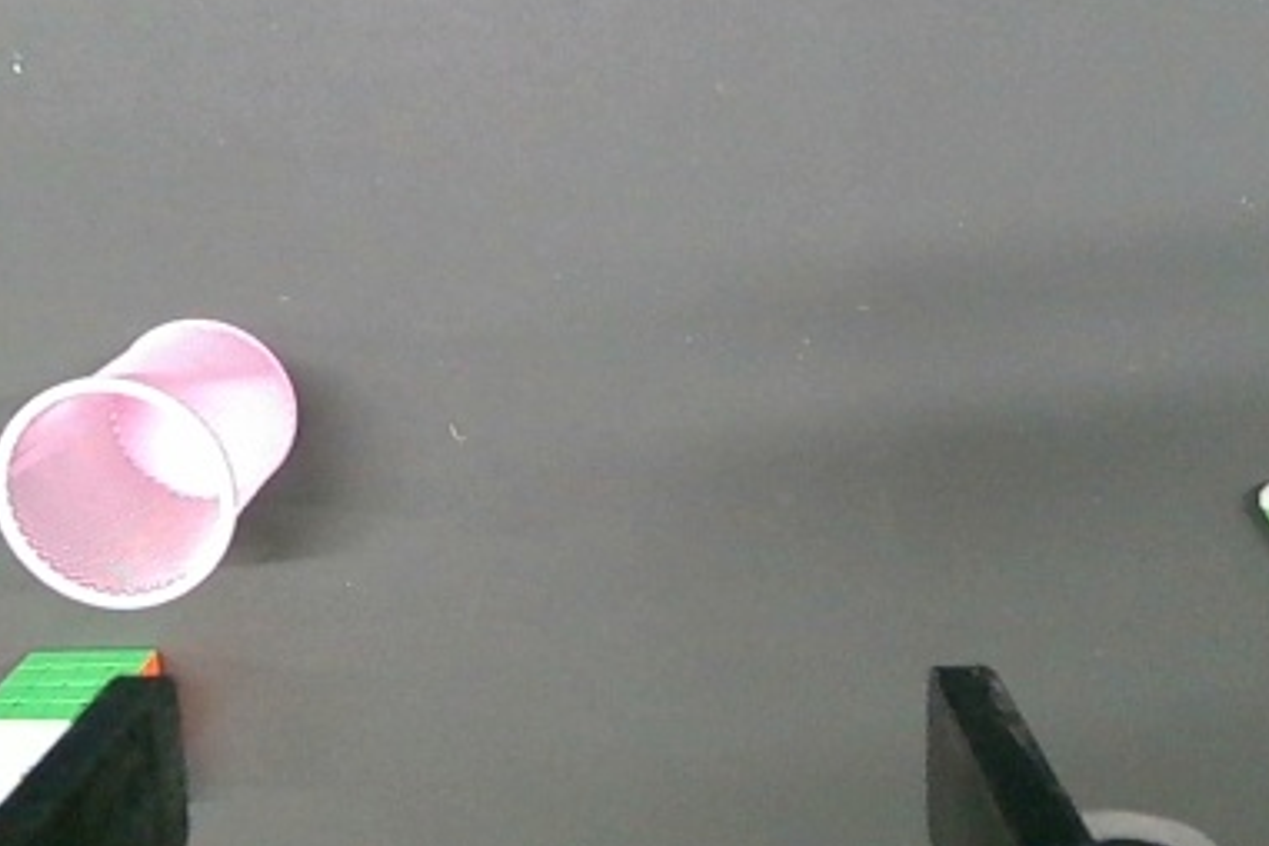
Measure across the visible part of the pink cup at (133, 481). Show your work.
Physical size ≈ 12.3 cm
Opposite edges: (15, 550), (292, 390)
Size in the image = √((292 - 15)² + (550 - 390)²) = 320 px
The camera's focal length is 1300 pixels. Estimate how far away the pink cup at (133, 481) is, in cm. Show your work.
Depth = focal length · physical size / size in the image = 1300 · 12.3 / 320 = 50.0 cm
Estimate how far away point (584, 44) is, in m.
0.526
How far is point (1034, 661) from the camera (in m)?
0.580
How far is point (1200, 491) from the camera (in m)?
0.560
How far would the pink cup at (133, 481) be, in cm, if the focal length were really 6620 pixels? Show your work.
Depth = focal length · physical size / size in the image = 6620 · 12.3 / 320 = 254.5 cm
